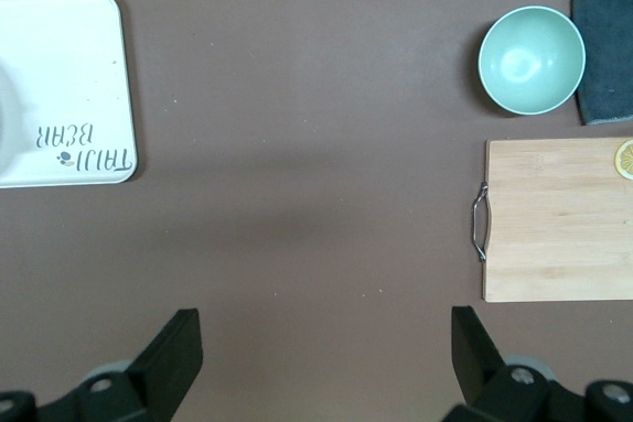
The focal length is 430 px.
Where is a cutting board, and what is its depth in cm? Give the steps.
Position in the image: (571, 226)
Endpoints: (593, 138), (596, 298)
Size in pixels = √((596 - 593)² + (298 - 138)²) = 160 px
Real size ≈ 23.6 cm
Depth = focal length × real size / size in pixels = 430 × 23.6 / 160 = 63.4 cm
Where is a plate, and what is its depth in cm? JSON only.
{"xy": [67, 134], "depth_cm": 60.2}
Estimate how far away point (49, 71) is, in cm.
59.1
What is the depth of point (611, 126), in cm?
59.1
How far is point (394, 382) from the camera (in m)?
0.651
